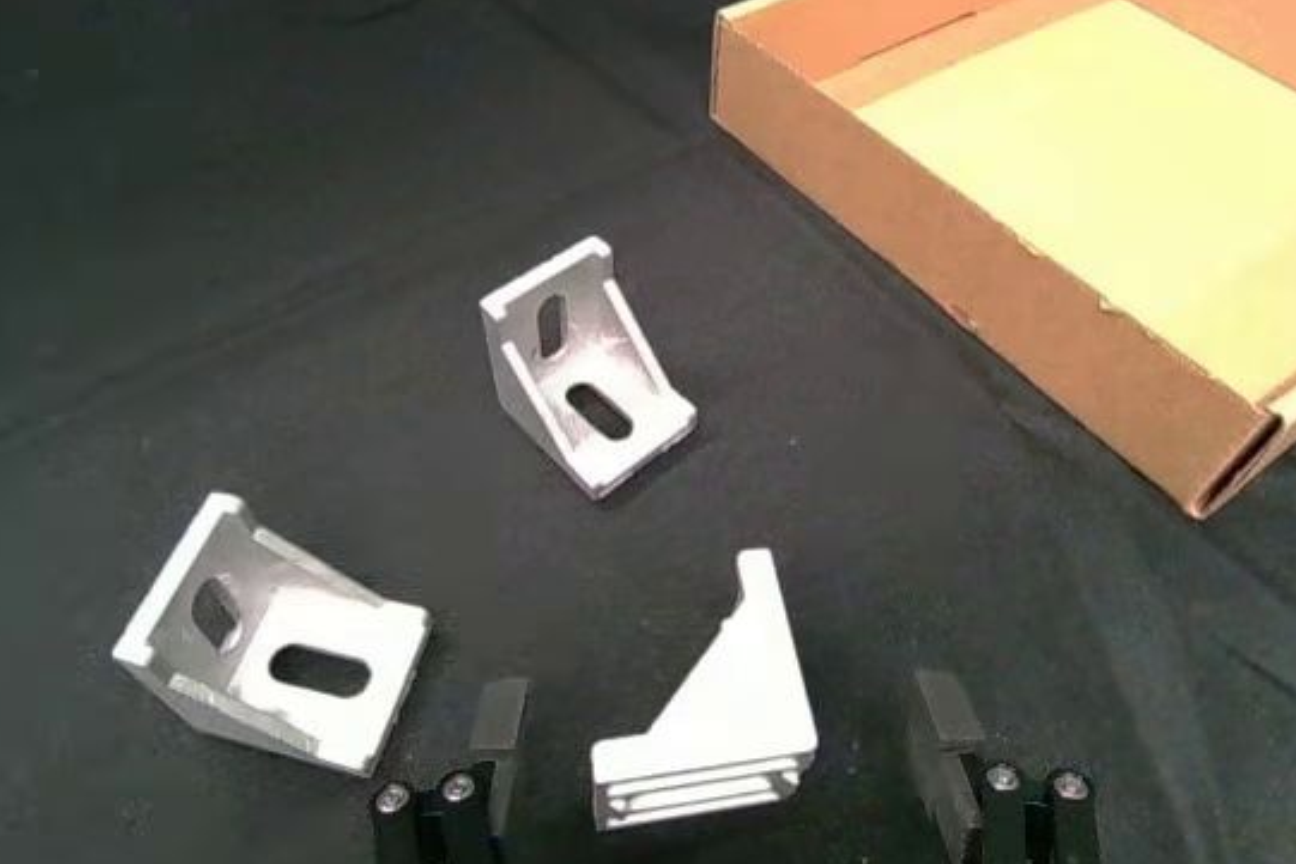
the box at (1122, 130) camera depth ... 33 cm
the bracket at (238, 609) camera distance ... 19 cm
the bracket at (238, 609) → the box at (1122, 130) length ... 32 cm
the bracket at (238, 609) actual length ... 5 cm
